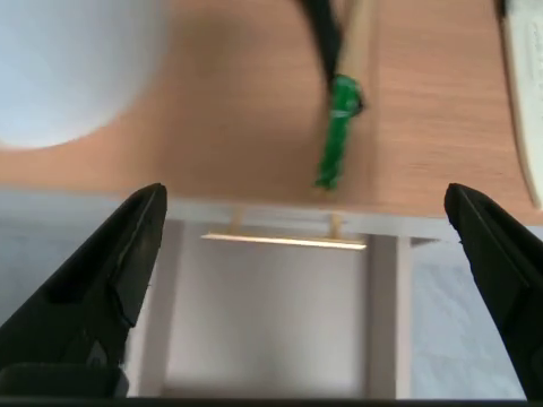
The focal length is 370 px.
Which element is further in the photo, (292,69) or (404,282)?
(404,282)

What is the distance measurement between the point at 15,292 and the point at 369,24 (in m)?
1.08

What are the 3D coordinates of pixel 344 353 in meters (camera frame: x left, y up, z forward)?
(-0.116, -0.238, 0.583)

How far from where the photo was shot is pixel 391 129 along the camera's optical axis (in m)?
0.22

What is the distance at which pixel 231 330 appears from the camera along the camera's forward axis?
59.6cm

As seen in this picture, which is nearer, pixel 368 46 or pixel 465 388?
pixel 368 46

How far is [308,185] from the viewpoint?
0.697 ft

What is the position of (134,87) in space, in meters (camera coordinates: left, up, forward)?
(0.084, 0.071, 0.226)

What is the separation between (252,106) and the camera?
223 millimetres

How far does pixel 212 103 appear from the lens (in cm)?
22.3

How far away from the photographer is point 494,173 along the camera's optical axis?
8.33 inches

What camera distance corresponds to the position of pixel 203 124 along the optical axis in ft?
0.72

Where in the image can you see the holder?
(28, 68)

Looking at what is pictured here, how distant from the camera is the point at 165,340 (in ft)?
1.87

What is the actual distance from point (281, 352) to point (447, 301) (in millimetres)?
528

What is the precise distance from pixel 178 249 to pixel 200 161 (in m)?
0.41

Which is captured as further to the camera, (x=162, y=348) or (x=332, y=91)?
(x=162, y=348)

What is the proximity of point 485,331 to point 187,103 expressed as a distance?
954 millimetres

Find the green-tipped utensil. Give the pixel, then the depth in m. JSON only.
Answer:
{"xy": [336, 137], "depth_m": 0.215}
